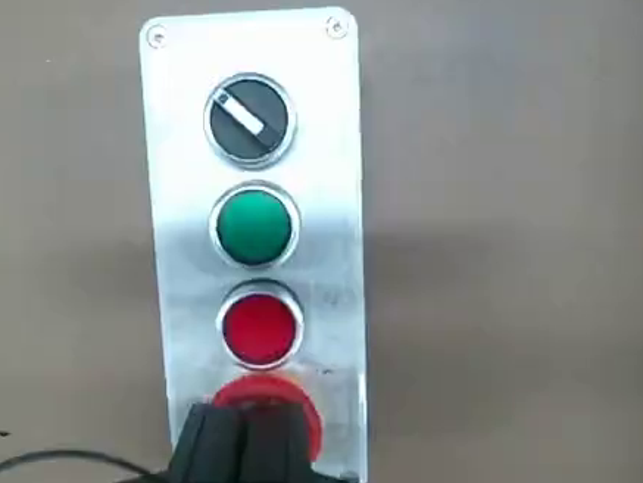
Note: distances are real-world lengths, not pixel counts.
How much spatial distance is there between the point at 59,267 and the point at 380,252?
0.149m

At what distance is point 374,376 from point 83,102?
182 mm

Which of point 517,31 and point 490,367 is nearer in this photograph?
point 517,31

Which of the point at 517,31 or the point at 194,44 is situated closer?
the point at 194,44

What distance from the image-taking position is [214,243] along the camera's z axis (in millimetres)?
180

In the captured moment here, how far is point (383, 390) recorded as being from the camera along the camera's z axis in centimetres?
27.0

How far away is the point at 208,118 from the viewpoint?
17.3 centimetres

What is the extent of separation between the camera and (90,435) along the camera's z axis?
0.885ft

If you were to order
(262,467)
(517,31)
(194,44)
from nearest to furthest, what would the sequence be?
(262,467)
(194,44)
(517,31)

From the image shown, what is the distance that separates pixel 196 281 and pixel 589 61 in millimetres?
192

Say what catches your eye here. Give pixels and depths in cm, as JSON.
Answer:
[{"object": "red emergency stop button", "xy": [280, 388], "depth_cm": 18.1}]

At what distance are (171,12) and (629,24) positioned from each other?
195 millimetres

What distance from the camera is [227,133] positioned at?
175 millimetres

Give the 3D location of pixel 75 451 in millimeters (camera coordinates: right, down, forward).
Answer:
(-121, 104, 269)

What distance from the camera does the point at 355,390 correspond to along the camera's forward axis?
0.198m

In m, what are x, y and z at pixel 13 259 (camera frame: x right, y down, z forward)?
(-0.144, 0.009, 0.256)

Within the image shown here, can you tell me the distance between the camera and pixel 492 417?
27.4cm

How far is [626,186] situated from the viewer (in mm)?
260
